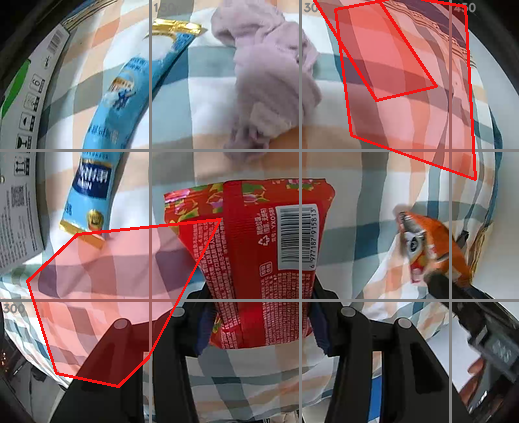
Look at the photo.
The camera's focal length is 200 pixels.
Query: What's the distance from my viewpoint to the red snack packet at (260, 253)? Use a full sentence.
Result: The distance between the lens and the red snack packet at (260, 253) is 0.081 metres.
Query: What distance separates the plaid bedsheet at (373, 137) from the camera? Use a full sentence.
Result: In camera coordinates, the plaid bedsheet at (373, 137) has a depth of 0.144 metres.
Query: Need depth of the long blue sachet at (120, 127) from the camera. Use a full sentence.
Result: In camera coordinates, the long blue sachet at (120, 127) has a depth of 0.104 metres.
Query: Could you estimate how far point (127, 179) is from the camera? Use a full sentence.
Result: The camera sees point (127, 179) at a depth of 0.119 metres.
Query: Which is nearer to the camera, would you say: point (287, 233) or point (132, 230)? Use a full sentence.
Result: Of point (287, 233) and point (132, 230), the one in front from the camera's view is point (287, 233).
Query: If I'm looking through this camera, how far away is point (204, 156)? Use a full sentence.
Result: The scene depth at point (204, 156) is 0.127 metres.
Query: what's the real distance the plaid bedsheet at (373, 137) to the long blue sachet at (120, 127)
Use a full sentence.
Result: Taking depth into account, the plaid bedsheet at (373, 137) and the long blue sachet at (120, 127) are 0.204 metres apart.
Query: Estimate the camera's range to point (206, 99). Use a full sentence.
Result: Measured from the camera, point (206, 99) is 0.120 metres away.
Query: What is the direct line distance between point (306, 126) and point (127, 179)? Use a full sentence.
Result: Point (306, 126) and point (127, 179) sit about 0.139 metres from each other.
